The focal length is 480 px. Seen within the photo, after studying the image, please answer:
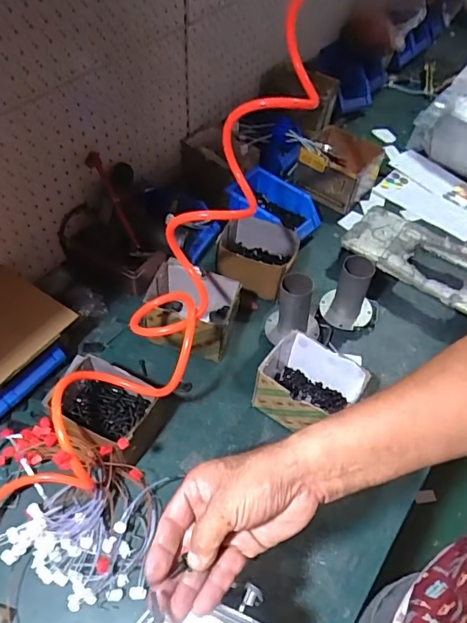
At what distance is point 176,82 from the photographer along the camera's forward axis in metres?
0.955

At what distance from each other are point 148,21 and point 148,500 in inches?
29.28

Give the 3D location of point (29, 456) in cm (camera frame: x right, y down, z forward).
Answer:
(-29.0, 20.7, 67.9)

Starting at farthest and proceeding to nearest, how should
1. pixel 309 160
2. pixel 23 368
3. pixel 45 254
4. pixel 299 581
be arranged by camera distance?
pixel 309 160
pixel 45 254
pixel 23 368
pixel 299 581

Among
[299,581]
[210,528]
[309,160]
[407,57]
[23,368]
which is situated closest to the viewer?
[210,528]

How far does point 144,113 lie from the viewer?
92.2cm

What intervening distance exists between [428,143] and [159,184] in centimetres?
72.2

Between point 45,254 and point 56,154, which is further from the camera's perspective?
point 45,254

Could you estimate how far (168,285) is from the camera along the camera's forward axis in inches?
32.56

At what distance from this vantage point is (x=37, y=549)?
0.610 metres

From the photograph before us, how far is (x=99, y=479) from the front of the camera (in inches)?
25.64

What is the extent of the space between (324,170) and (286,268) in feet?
1.079

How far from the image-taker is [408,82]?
62.38 inches

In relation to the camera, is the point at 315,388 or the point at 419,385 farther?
the point at 315,388

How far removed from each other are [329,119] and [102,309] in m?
0.786

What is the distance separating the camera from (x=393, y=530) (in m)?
0.674

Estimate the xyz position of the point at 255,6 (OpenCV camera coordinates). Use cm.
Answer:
(4.6, -62.5, 104.6)

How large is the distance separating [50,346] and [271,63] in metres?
0.841

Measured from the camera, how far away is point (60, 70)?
0.723 meters

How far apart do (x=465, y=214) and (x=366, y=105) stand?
0.429 metres

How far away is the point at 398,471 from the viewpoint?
38.5 cm

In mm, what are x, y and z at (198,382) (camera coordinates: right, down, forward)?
(-58, 121, 805)
